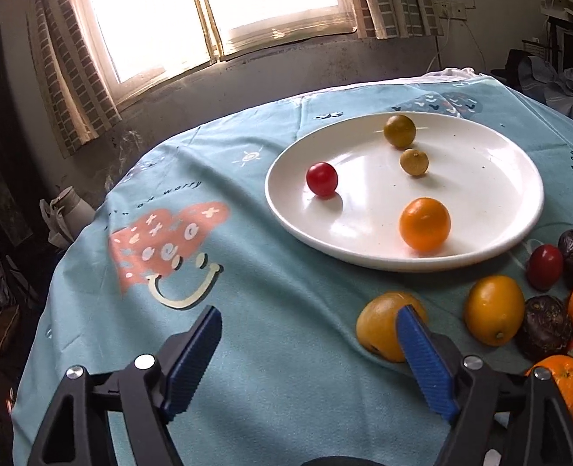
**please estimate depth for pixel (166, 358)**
It's 7.6 centimetres away.

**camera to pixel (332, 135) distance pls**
Roughly 30.6 centimetres from the viewpoint.

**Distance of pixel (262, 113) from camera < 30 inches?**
Yes

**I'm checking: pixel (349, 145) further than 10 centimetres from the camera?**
Yes

